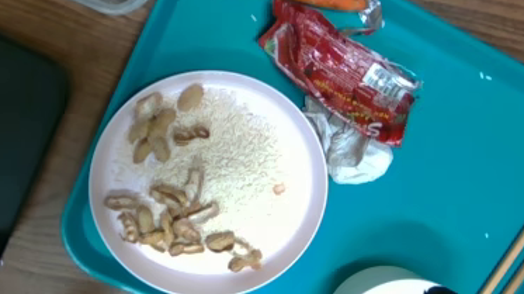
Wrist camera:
If you covered the half of the photo that does show the red wrapper, which half would stay visible, right or left? Format: JSON
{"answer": "left"}
If the camera swivels sideways, in which direction, right or left, does the teal tray near column 500, row 125 get centred before it is lost? Format: JSON
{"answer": "right"}
